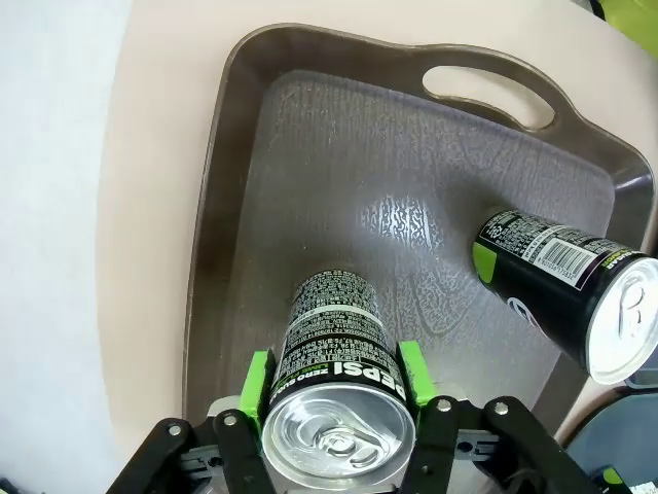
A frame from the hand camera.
> quick q: point (451, 59) under 10 inches from the cam? Write 1 for yes and 0 for no.
1
> Compute the norm of the vector from point (483, 60) to point (65, 203). A rough figure will do.
11 inches.
> In this picture, how far from the camera is point (483, 60)? A rough figure will do.
6 inches.
> What's the z-distance of point (197, 243) from the camera? A rough figure will do.
8 inches.
> Say the depth of point (479, 84). A rough figure will do.
8 inches.
> How much distance separates the camera from point (65, 203)? A rough figure will do.
8 inches.
> Estimate depth: point (601, 440). A rough figure will do.
11 inches.
